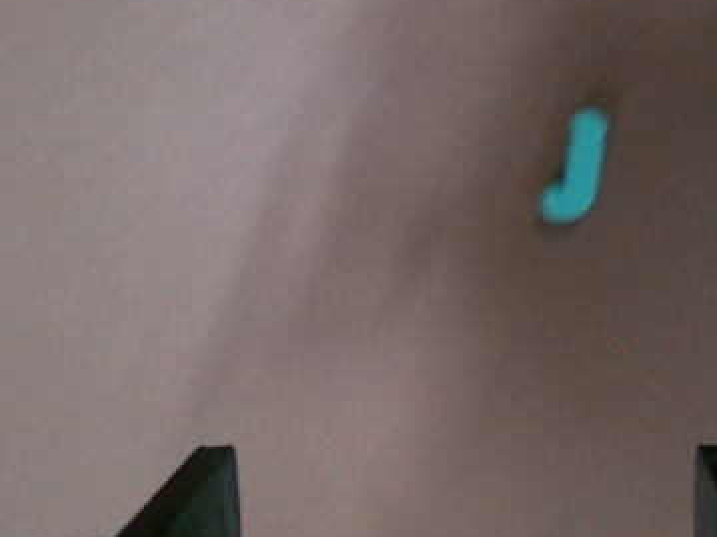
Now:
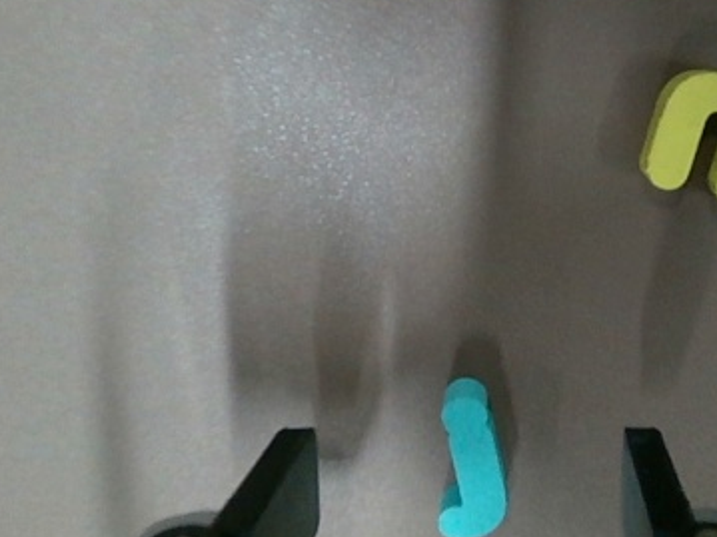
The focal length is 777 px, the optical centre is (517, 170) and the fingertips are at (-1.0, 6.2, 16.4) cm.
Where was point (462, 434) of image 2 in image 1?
[580, 142]
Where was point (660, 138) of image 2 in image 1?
out of view
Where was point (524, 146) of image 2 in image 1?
out of view
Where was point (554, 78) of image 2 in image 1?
out of view
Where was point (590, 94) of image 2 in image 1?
out of view
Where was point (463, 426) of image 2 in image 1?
[583, 138]
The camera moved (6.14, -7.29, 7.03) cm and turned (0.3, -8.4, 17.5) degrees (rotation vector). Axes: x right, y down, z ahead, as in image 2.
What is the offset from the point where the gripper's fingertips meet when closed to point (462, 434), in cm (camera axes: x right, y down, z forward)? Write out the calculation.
Same point in image 1: (580, 142)
Lens distortion: small
Corrected for the turn = (580, 142) rotated by (-0.3, 8.4, -17.5) degrees = (684, 110)
Shift in y = 110 - 434 = -324 px
Pixels from centre = 110 - 170 = -60 px
Depth = (focal length × move down - pixels from centre × move ahead) / shift = (777 × (-7.29) - (-60) × 7.03) / (-324) = (-5664.33 - (-421.8)) / (-324) = -5242.53 / (-324) = 16.2 cm
Right of the camera = (x - centre x) × depth / focal length = (462 - 517) × 16.2 / 777 = -1.1 cm
Down from the camera = (y - centre y) × depth / focal length = (434 - 170) × 16.2 / 777 = 5.5 cm
Offset = (right, down, depth) - fingertips = (-1.1, 5.5, 16.2) - (-1.0, 6.2, 16.4) = (-0.1, -0.7, -0.2) cm
If I closed now, would that point be between the fingertips? yes
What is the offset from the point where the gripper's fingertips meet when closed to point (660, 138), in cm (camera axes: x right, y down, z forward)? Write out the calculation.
Same point in image 1: out of view, so can't triangulate
Depth ≈ 14.9 cm
Right of the camera = (x - centre x) × depth / focal length = (660 - 517) × 14.9 / 777 = 2.7 cm
Down from the camera = (y - centre y) × depth / focal length = (138 - 170) × 14.9 / 777 = -0.6 cm
Offset = (right, down, depth) - fingertips = (2.7, -0.6, 14.9) - (-1.0, 6.2, 16.4) = (3.7, -6.8, -1.5) cm
If I closed now, would that point be between the fingertips? no
